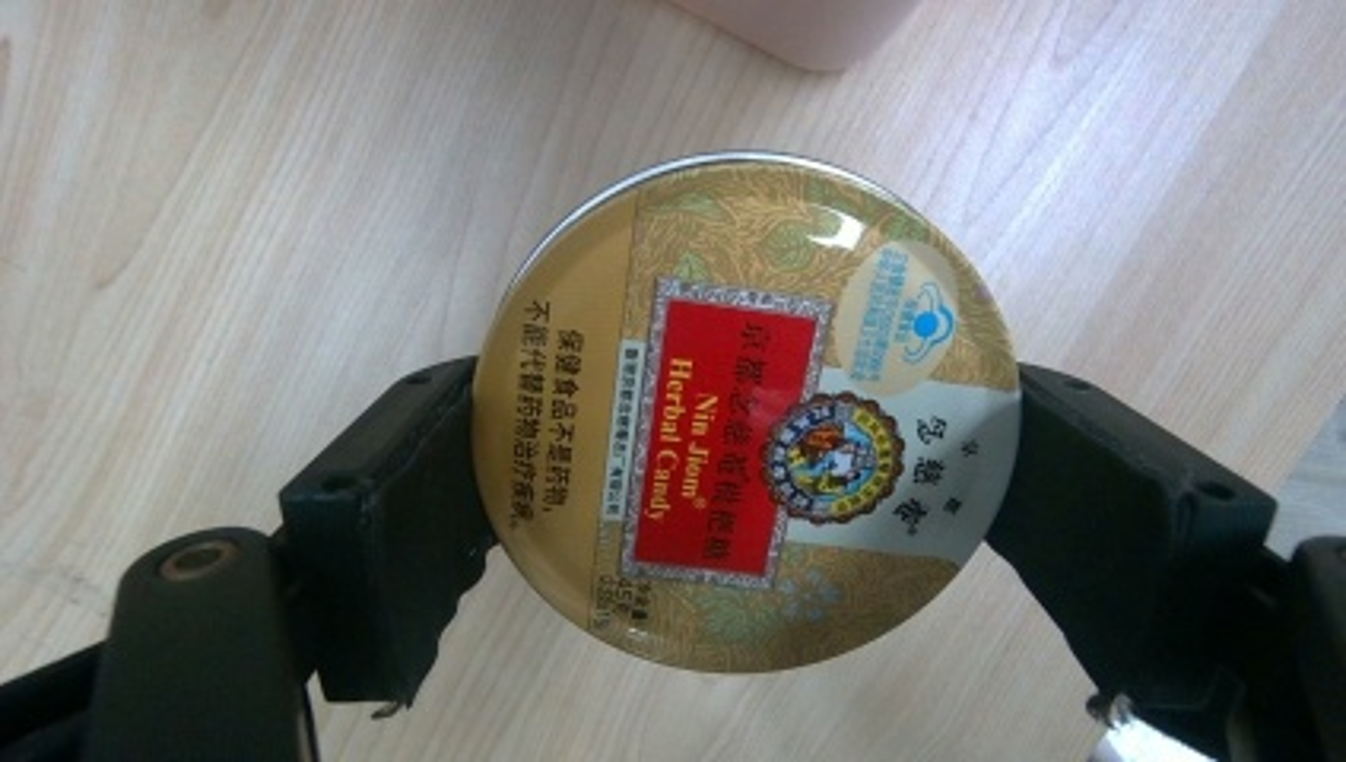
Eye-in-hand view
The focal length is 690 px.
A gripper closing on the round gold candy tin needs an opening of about 6.9 cm.
